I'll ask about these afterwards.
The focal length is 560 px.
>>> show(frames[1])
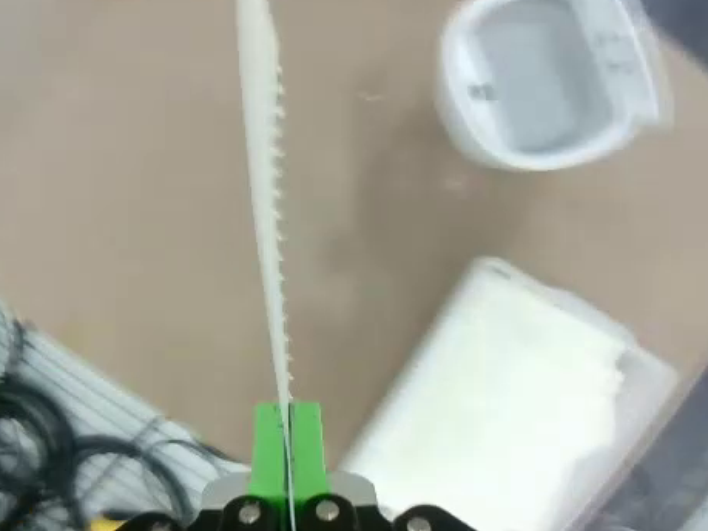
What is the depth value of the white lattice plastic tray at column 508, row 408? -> 51.5 centimeters.
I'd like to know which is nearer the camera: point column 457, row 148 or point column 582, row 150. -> Point column 582, row 150.
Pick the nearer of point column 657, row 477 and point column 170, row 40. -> Point column 170, row 40.
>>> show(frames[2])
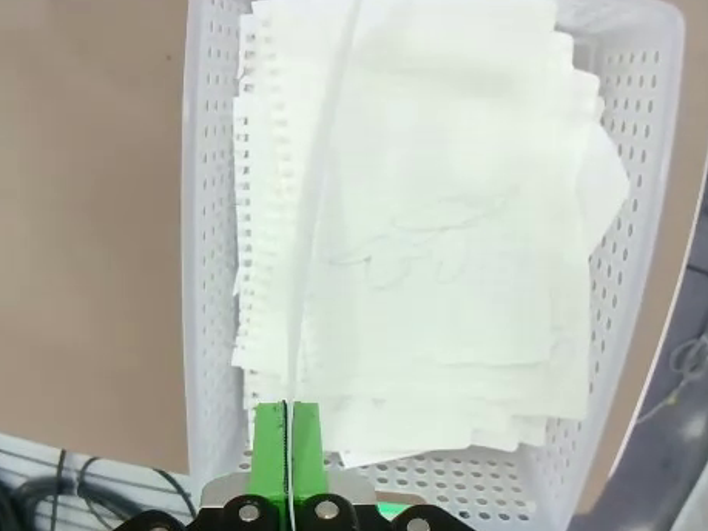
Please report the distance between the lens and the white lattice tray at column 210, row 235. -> 26.3 centimeters.
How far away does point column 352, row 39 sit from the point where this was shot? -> 26.5 centimeters.
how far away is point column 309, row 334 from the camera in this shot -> 31.1 centimeters.
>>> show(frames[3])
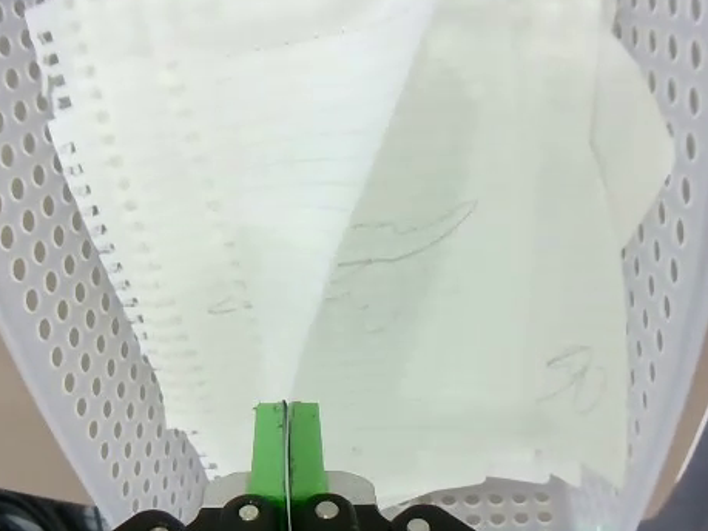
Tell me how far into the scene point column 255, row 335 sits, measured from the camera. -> 21.8 centimeters.
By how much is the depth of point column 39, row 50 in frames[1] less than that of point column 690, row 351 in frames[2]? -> 75.0 centimeters.
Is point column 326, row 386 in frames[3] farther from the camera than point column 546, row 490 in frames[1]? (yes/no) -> No.
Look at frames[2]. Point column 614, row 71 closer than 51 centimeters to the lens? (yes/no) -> Yes.
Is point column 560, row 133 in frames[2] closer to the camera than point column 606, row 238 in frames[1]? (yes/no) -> Yes.
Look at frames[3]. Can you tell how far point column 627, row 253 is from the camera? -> 17.3 centimeters.
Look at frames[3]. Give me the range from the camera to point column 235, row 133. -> 18.0 centimeters.
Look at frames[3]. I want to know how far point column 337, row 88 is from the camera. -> 17.1 centimeters.
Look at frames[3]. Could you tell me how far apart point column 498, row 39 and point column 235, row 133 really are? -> 8.9 centimeters.
